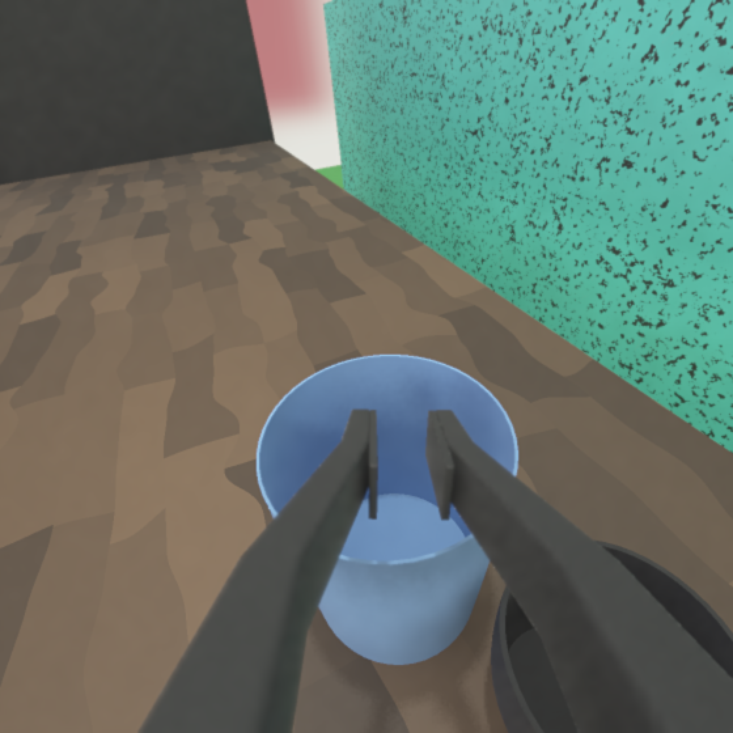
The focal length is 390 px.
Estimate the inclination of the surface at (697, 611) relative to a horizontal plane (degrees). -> 89
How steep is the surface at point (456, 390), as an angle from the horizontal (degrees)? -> 90
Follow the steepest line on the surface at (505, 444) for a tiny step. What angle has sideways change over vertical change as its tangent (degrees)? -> 1
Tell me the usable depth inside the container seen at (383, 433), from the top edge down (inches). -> 4.7
